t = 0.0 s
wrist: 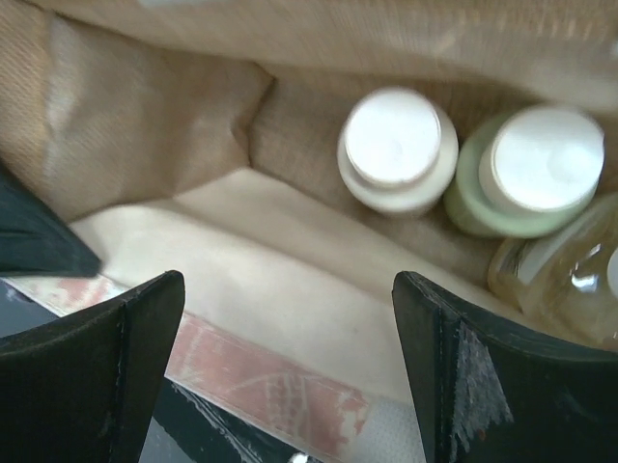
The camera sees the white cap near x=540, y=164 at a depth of 6.6in.
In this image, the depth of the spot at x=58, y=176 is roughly 7.9in.
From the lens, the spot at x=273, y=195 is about 13.5in away.
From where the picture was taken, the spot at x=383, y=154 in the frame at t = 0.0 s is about 7.4in away.
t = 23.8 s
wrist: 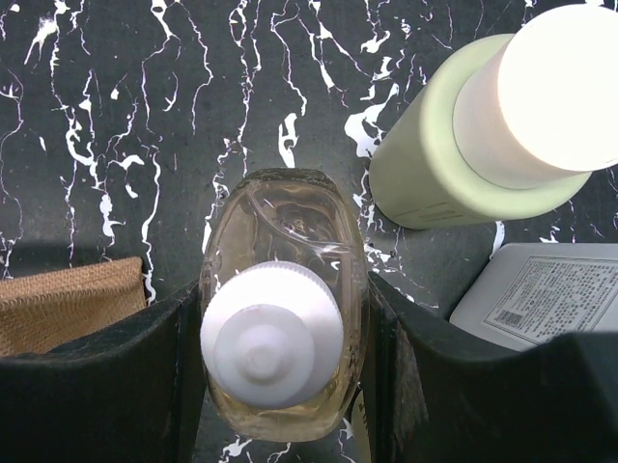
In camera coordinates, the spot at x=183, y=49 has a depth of 10.2in.
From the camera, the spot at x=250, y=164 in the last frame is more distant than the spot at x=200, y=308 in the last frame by 5.5in.
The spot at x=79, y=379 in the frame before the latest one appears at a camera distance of 3.1in.
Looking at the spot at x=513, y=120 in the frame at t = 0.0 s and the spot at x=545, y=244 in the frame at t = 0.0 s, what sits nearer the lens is the spot at x=513, y=120 in the frame at t = 0.0 s.
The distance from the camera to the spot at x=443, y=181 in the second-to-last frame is 8.3in.
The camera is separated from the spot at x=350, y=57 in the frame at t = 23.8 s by 10.2in.
